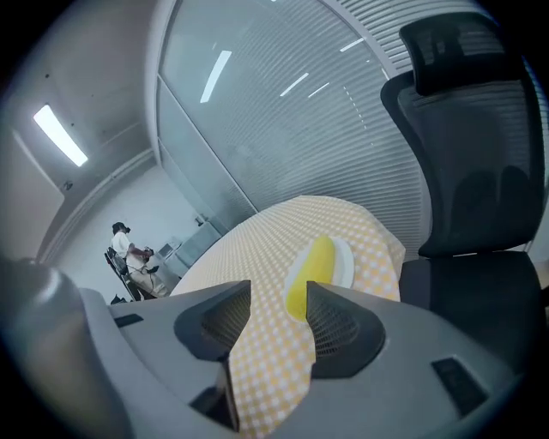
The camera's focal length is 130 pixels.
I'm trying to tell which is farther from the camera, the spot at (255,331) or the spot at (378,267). the spot at (255,331)
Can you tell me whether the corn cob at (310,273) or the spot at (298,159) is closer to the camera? the corn cob at (310,273)
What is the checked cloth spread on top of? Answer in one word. Table
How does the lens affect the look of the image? The wide-angle lens bends straight lines and leaves the corners dark.
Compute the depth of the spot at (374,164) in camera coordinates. 40.2 cm
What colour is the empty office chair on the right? Black
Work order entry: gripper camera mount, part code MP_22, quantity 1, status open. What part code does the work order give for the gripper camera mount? MP_22
